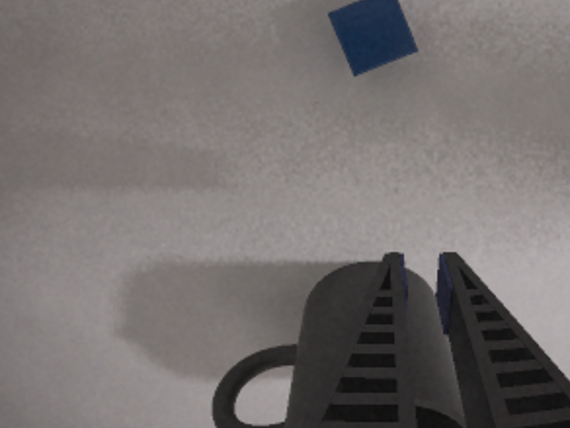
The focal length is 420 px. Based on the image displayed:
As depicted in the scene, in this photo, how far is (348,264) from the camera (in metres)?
0.188

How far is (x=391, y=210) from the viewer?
0.576 feet

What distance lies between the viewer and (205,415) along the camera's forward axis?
0.246 metres

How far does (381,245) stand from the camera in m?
0.182

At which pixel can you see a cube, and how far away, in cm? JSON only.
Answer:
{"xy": [373, 32], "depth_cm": 12.8}

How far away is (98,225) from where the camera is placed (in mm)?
203

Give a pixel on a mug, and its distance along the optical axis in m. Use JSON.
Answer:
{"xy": [319, 352], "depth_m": 0.142}

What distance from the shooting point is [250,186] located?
0.182m

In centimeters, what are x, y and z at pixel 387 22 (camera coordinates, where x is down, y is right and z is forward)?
(-6.3, 3.2, 12.6)

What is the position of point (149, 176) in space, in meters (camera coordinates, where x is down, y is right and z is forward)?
(-0.016, -0.063, 0.188)

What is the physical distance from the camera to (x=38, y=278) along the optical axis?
227 millimetres

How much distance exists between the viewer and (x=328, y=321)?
156 mm
